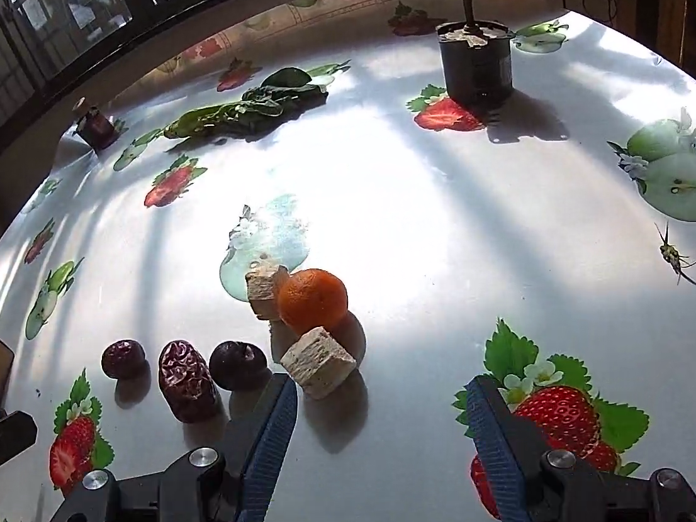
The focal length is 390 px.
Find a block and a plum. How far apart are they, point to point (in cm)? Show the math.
Block: pixel (318, 362), depth ≈ 14.9 cm
Plum: pixel (236, 363), depth ≈ 16.1 cm
Difference in the image plane ≈ 4.0 cm
Depth difference = 16.1 - 14.9 = 1.2 cm
Straight-line distance = √(difference in the image plane² + depth difference²) = √(4.0² + 1.2²) = 4.2 cm
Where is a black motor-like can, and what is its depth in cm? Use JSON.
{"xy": [475, 60], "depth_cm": 25.0}
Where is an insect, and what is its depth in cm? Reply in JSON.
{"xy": [671, 253], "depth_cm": 15.7}
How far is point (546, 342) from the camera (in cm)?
15.2
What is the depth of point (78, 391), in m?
0.195
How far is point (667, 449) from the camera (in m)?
0.109
